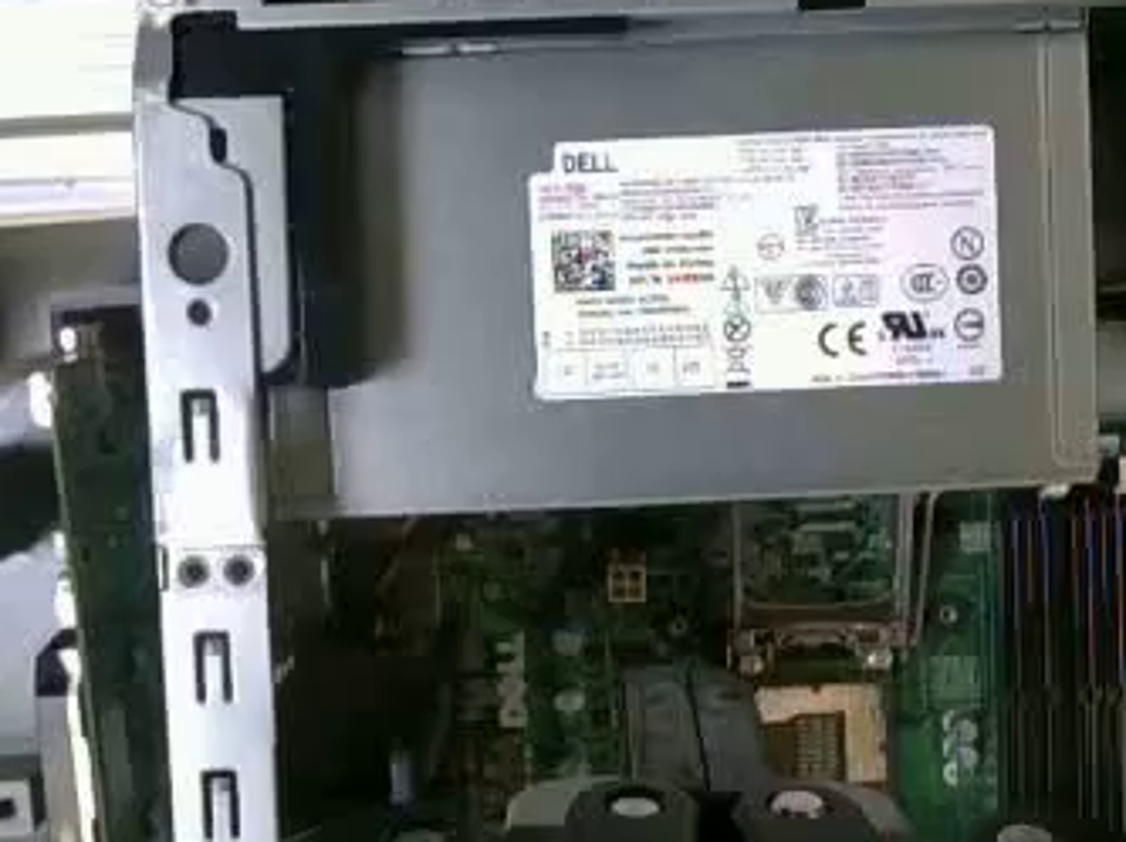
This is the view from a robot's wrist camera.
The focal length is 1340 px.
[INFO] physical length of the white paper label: 77 millimeters
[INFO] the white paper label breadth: 43 millimeters
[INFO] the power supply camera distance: 222 millimeters
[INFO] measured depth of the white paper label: 223 millimeters
